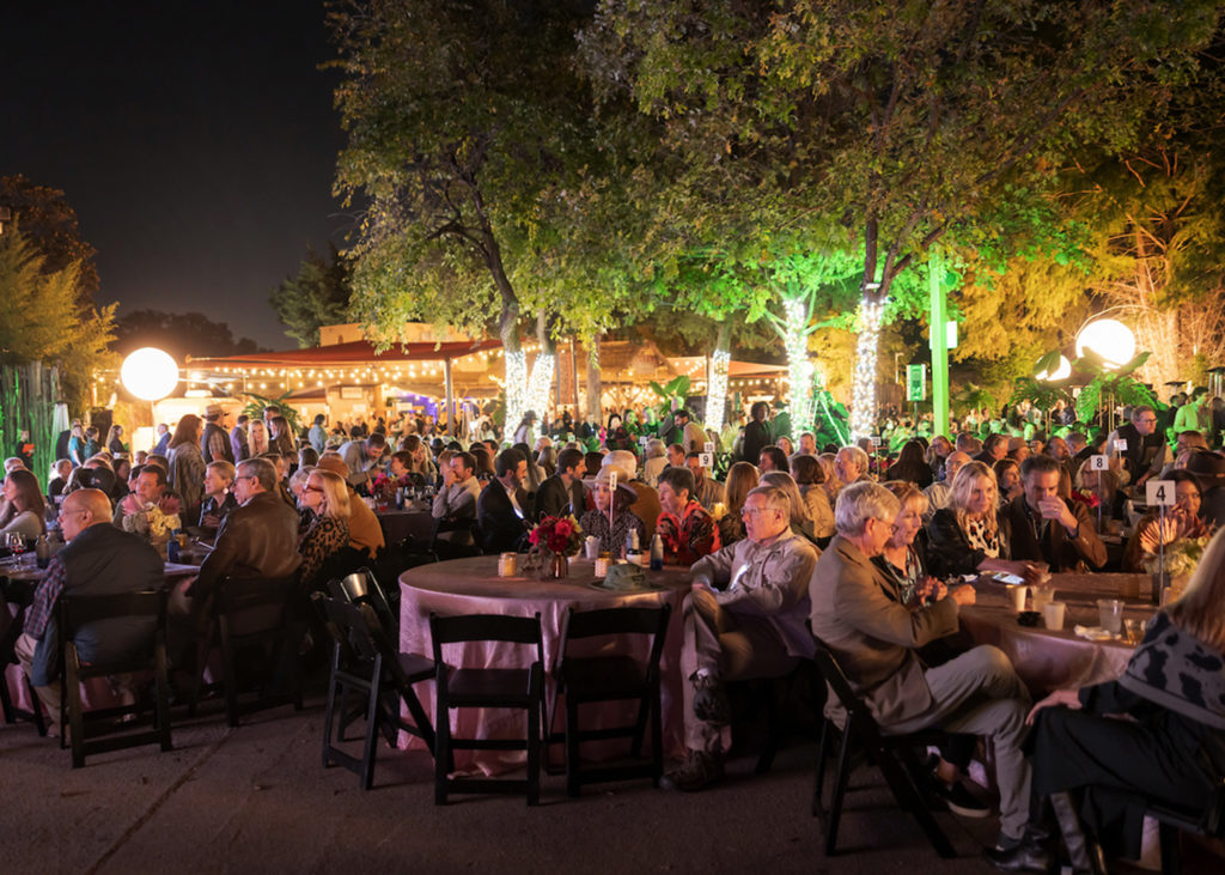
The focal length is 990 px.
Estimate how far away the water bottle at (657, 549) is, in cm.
561.3
